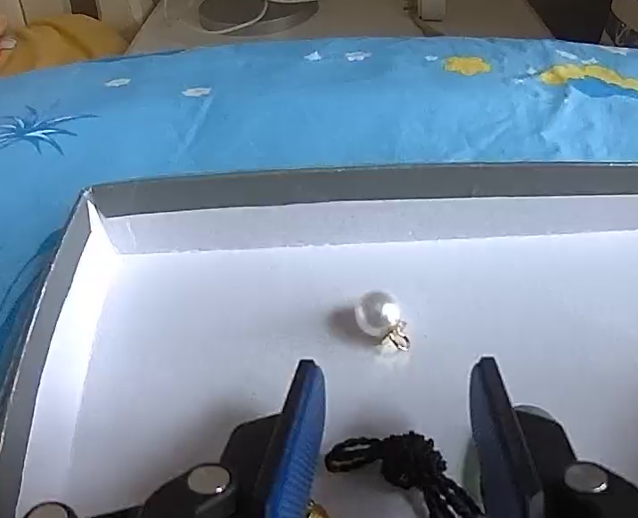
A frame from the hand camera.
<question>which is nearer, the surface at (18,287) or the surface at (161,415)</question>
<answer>the surface at (161,415)</answer>
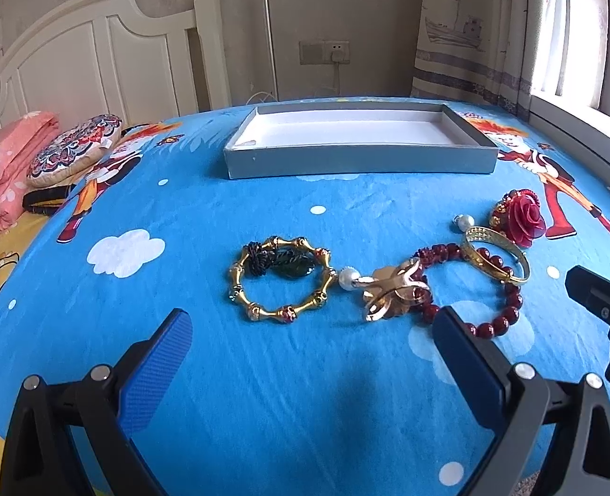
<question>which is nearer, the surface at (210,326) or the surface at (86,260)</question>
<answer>the surface at (210,326)</answer>
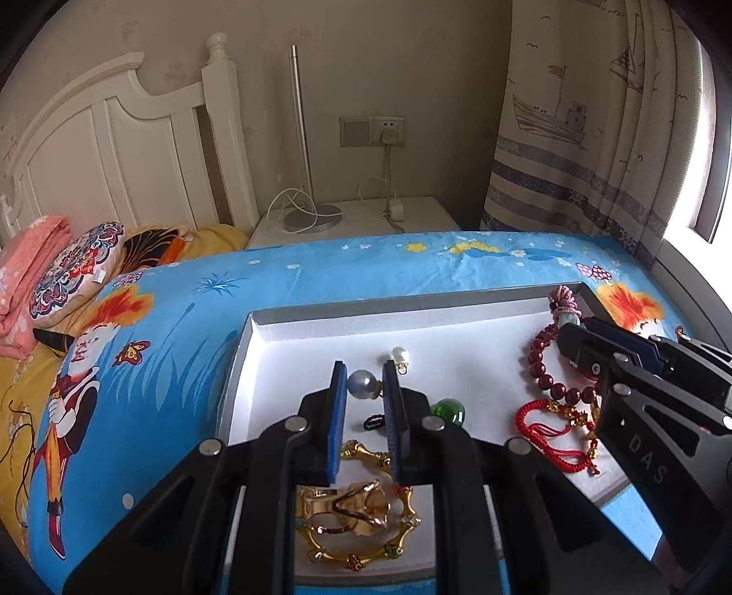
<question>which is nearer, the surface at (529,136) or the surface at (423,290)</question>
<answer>the surface at (423,290)</answer>
